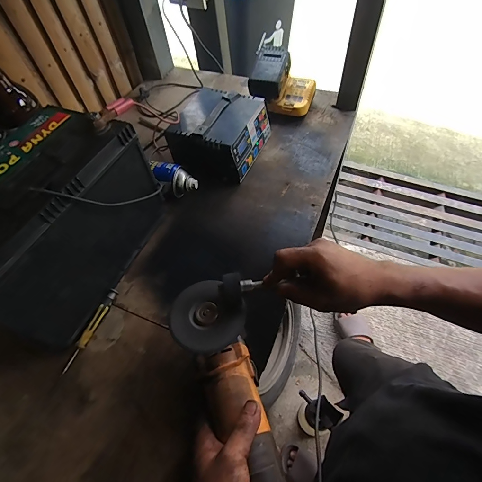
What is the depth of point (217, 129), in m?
0.60
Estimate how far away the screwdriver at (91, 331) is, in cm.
47.2
